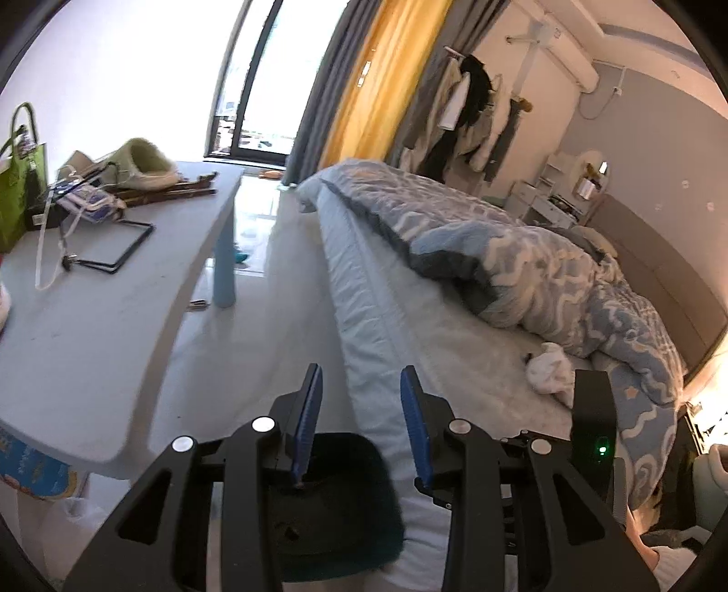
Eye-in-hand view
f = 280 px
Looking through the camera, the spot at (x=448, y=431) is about 8 centimeters away.
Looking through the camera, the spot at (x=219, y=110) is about 155 centimeters away.
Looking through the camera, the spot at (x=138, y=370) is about 19 centimeters away.
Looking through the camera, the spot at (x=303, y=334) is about 90 centimeters away.
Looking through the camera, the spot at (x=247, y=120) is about 171 centimeters away.
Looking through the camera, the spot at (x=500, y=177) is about 216 centimeters away.
